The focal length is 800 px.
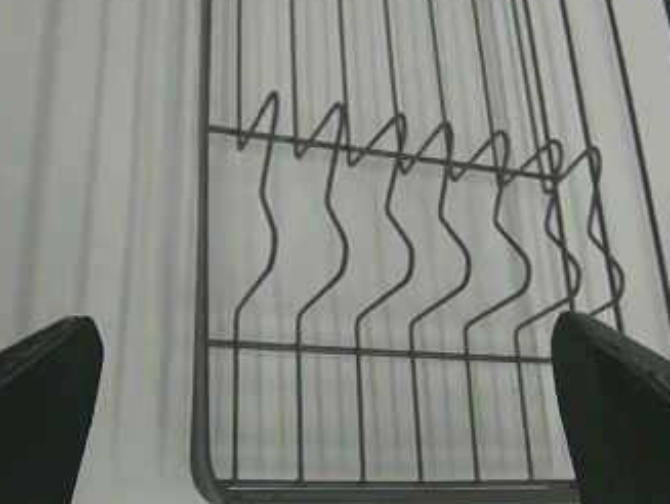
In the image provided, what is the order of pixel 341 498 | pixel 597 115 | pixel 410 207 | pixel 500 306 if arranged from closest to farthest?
pixel 341 498 < pixel 500 306 < pixel 410 207 < pixel 597 115

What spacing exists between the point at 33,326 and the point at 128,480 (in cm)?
7.9

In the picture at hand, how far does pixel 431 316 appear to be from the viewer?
0.426 metres

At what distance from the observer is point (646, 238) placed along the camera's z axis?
0.513m

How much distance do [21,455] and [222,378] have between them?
0.261 metres

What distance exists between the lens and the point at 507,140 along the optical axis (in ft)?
1.584

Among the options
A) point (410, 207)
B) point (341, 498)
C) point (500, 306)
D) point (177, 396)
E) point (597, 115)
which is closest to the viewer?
point (341, 498)

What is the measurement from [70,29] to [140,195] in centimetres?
9.7

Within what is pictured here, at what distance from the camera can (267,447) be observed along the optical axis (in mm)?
370

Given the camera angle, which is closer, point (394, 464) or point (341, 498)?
point (341, 498)

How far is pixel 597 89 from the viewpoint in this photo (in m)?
0.543

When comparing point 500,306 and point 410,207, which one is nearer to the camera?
point 500,306

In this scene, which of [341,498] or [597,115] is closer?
[341,498]

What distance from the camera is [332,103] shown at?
452mm

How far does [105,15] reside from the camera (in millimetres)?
416

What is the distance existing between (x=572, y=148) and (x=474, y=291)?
0.138 meters

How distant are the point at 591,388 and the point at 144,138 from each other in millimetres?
314

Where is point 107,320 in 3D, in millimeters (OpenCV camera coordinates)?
(-104, 31, 363)

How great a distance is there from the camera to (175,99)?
0.415 meters

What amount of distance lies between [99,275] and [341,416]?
13.3 cm

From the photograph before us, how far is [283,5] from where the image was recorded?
463 millimetres

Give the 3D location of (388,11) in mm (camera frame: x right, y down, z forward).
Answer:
(33, -149, 491)

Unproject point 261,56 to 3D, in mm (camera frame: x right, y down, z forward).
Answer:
(-42, -110, 445)
